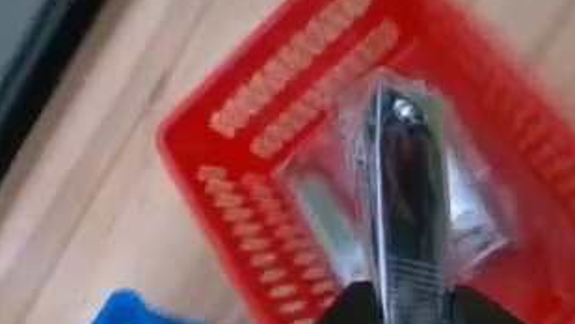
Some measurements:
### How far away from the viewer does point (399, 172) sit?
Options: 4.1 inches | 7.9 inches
4.1 inches

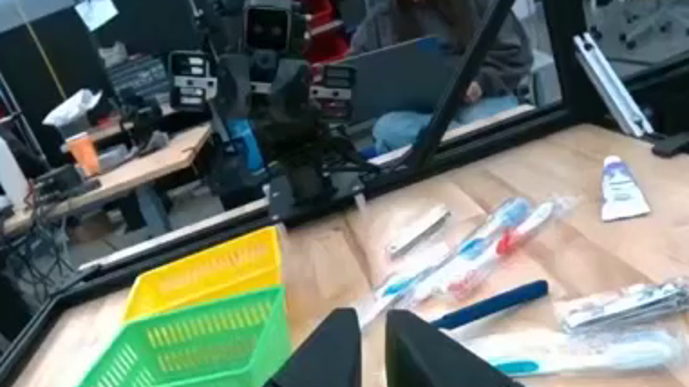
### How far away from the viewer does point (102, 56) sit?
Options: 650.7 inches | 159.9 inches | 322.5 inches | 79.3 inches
159.9 inches

